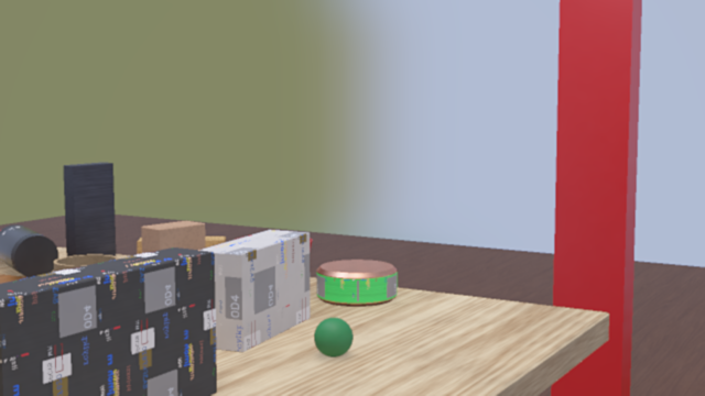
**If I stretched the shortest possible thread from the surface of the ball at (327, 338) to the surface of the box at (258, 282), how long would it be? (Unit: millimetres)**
59

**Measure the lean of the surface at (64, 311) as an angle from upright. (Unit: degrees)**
0

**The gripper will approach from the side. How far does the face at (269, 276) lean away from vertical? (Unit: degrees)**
0

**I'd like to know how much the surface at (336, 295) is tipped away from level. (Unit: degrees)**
90

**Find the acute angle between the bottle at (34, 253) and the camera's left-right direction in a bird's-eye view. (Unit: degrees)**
57

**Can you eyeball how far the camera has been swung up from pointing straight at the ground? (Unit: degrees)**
83

